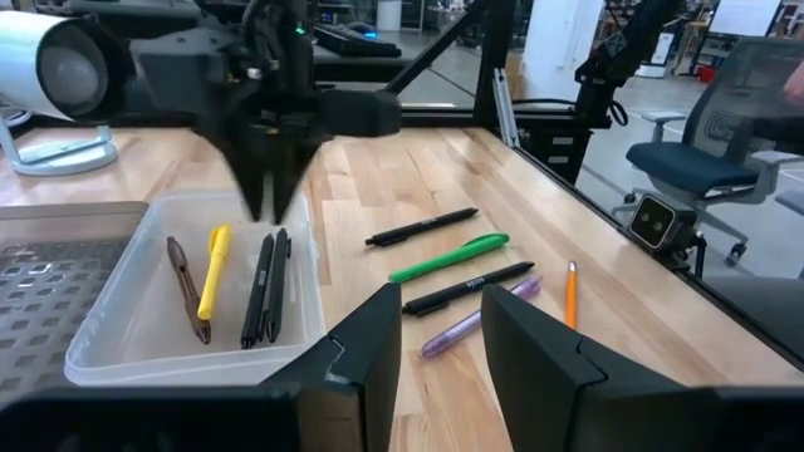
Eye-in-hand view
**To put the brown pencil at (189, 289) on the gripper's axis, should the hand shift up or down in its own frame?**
Down

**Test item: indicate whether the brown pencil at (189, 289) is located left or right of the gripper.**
Left

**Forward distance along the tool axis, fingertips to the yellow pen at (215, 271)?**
0.192 metres

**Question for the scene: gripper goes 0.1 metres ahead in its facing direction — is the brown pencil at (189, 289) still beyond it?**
Yes

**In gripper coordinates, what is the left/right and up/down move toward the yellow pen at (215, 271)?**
0.161 metres left; 0.085 metres down

